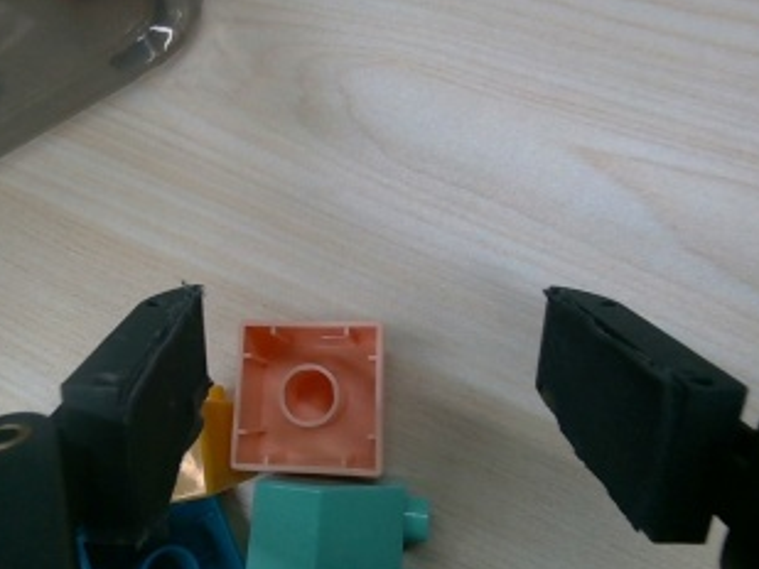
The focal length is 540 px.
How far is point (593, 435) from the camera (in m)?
0.080
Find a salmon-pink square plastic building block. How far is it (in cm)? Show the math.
Location: (308, 400)
Opposite edges: (307, 324), (307, 472)
Size in pixels = 472 - 324 = 148 px
Actual size: about 3.1 cm
Distance from the camera = focal length * actual size / size in pixels = 540 * 3.1 / 148 = 11.3 cm
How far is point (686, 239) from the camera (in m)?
0.133
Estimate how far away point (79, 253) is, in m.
0.156
